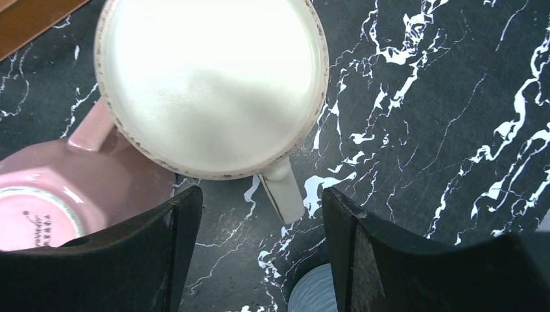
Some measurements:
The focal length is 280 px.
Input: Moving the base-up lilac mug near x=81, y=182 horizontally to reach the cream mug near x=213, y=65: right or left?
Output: right
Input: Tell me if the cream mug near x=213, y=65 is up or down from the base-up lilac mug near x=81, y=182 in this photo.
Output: up
